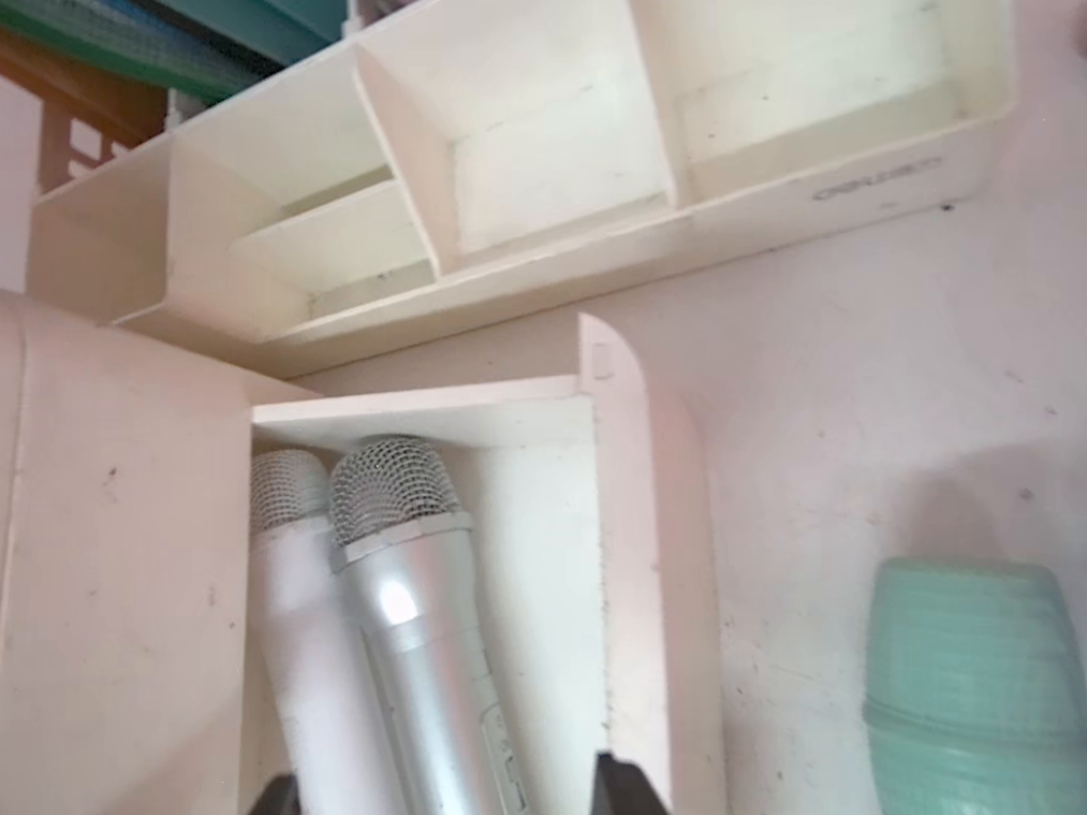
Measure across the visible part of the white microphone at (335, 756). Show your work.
Actual size ≈ 3.3 cm
Edge pixels: (292, 767), (388, 743)
Apparent size = sqrt((388 - 292)^2 + (767 - 743)^2) = 99 px
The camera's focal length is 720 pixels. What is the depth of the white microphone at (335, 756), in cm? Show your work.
Distance = focal length * actual size / apparent size = 720 * 3.3 / 99 = 24.0 cm
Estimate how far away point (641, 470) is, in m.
0.173
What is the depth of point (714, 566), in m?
0.230
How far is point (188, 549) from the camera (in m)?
0.208
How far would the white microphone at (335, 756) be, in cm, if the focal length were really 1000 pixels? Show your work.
Distance = focal length * actual size / apparent size = 1000 * 3.3 / 99 = 33.3 cm
